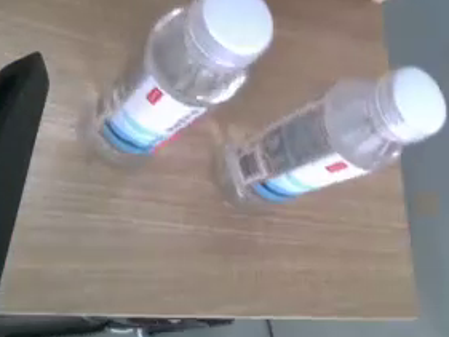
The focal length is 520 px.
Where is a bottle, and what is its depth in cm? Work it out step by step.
Location: (339, 141)
Edges: (318, 100), (346, 180)
Span in pixels = √((346 - 318)² + (180 - 100)²) = 85 px
Physical span ≈ 5.4 cm
Distance = focal length · physical span / span in pixels = 520 · 5.4 / 85 = 33.0 cm
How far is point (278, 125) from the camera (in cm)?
37.1
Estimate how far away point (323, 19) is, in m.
0.570
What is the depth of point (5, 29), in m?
0.407
